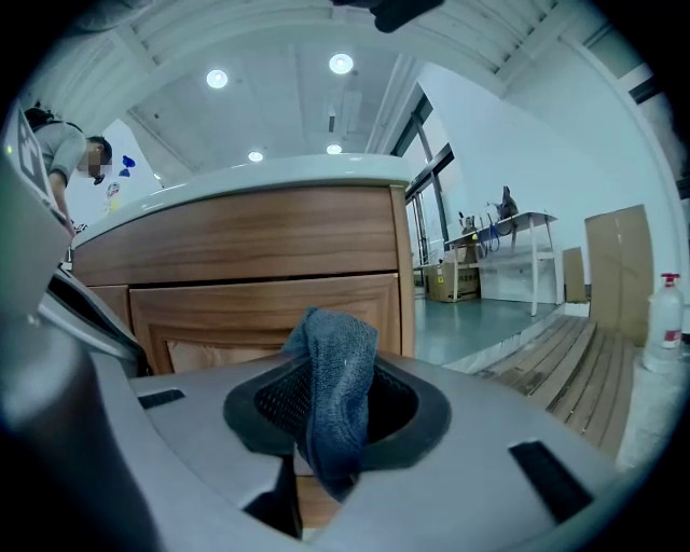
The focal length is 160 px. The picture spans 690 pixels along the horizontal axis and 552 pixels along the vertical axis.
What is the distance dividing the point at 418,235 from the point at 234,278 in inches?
170.55

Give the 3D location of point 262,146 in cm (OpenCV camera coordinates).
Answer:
(-283.8, -441.2, 454.7)

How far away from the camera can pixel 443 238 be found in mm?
2999

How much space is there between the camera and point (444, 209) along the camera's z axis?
2915mm

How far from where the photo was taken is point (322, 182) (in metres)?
0.118

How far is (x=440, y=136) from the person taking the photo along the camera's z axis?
250.3 centimetres

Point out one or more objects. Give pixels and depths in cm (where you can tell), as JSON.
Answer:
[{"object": "blue cloth", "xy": [340, 372]}, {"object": "wooden cabinet door", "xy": [259, 307], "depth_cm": 10.9}]

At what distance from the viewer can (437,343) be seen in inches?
29.78

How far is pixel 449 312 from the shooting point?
135.6 cm

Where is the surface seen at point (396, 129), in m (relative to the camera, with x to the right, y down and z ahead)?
(1.504, -4.016, 3.638)

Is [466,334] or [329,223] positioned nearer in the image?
[329,223]

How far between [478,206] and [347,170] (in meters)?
2.678

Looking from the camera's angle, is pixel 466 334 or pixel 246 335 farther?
pixel 466 334

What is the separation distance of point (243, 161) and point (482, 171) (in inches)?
287.53

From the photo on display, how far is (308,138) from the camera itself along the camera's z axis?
4.522 m

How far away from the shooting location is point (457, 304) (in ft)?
5.206

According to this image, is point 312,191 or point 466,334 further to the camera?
point 466,334

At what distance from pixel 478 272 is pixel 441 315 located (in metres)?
1.115
